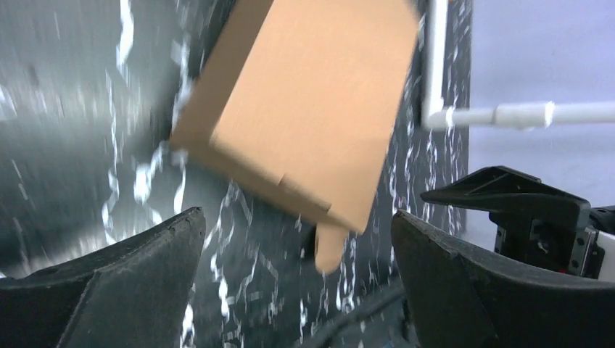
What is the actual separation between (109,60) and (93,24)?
2.1cm

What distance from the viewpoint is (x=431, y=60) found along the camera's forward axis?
1.694 feet

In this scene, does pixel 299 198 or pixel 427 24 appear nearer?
pixel 299 198

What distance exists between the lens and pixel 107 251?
0.297ft

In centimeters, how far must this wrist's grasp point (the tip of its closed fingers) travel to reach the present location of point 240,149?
6.6

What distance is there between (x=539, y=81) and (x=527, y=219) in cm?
56.3

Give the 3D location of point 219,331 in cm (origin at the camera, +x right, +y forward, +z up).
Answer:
(-6.9, 26.0, -12.9)

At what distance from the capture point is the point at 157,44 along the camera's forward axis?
21.2 centimetres

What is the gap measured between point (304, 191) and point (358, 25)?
0.155 m

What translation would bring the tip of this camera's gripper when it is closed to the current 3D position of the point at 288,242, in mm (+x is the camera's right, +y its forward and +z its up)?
(-11, 166, -48)

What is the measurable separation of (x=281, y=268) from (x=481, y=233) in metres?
0.673

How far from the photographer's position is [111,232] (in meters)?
0.197

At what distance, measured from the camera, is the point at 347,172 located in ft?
0.896

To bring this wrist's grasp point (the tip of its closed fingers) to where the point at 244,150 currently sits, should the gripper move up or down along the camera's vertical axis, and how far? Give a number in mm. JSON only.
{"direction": "up", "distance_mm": 34}

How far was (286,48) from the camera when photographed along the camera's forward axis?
21.5 centimetres

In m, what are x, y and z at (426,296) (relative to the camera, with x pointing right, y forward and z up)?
(0.042, 0.106, -0.041)

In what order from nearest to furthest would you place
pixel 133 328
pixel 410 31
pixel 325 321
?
pixel 133 328, pixel 410 31, pixel 325 321

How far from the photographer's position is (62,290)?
60 millimetres

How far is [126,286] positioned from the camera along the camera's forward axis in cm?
8.3

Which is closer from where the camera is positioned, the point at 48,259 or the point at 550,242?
the point at 48,259

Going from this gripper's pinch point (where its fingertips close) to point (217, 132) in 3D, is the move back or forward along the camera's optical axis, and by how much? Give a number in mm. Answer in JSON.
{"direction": "forward", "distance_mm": 32}

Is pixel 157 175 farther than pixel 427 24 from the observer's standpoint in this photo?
No

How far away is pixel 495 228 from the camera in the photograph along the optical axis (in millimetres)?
763

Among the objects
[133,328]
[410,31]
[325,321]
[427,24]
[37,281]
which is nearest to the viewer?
[37,281]

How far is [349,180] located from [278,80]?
110 millimetres

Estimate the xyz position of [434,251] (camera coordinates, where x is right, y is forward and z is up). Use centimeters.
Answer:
(4.2, 9.9, -2.4)

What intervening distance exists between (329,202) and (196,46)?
6.21 inches
